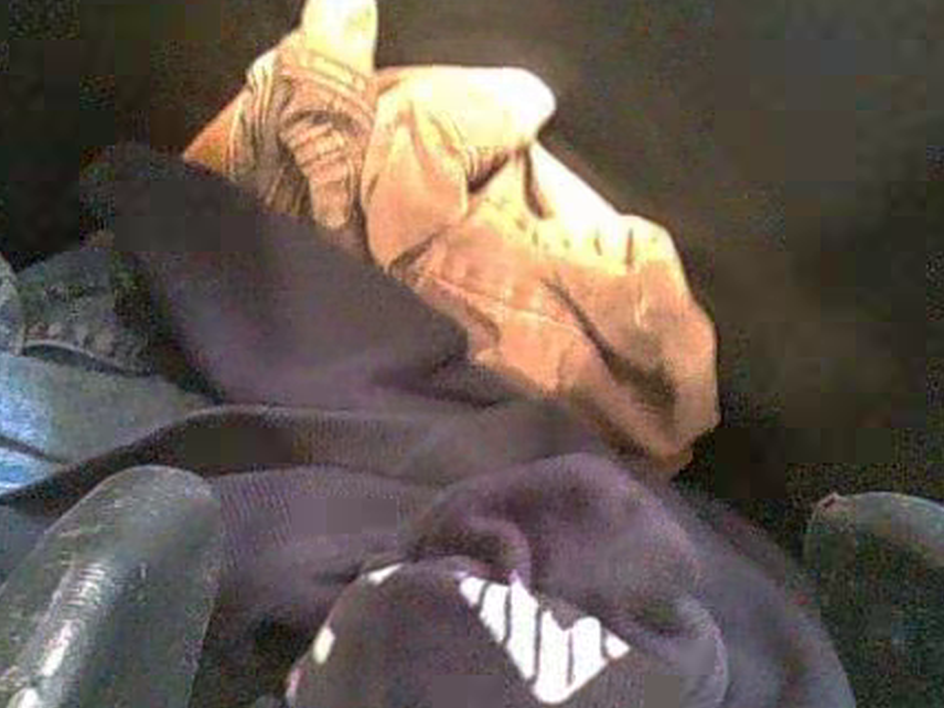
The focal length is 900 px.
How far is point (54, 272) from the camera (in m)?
0.31
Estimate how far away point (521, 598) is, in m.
0.13
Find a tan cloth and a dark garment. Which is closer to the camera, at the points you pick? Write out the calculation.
Tan cloth: at (420, 164), depth ≈ 27.2 cm
Dark garment: at (367, 451), depth ≈ 24.1 cm
Depths: 24.1 < 27.2
Answer: dark garment
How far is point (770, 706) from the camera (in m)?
0.17
